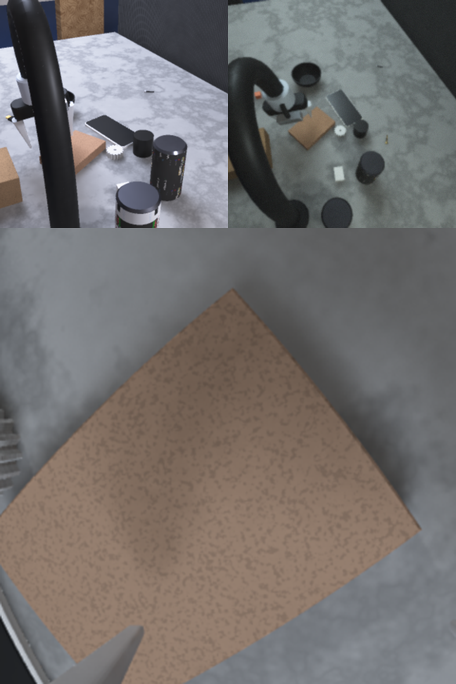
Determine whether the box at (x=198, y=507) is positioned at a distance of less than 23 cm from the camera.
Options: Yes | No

Yes

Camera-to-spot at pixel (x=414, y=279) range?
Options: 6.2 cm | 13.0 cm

13.0 cm

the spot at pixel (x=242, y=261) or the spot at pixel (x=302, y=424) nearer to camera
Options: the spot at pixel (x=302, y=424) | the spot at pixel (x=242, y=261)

the spot at pixel (x=302, y=424)

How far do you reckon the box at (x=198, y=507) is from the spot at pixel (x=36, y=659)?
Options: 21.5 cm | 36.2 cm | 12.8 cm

12.8 cm

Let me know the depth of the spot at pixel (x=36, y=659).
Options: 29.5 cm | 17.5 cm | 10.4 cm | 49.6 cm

17.5 cm

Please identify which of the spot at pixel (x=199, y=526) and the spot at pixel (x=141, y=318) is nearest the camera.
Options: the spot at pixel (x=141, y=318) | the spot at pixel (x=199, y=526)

the spot at pixel (x=199, y=526)

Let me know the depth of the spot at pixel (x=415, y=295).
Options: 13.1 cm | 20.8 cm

13.1 cm

